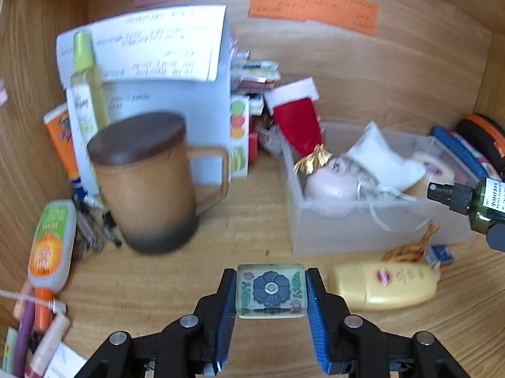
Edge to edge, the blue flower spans 17 mm.
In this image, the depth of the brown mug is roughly 145 mm.
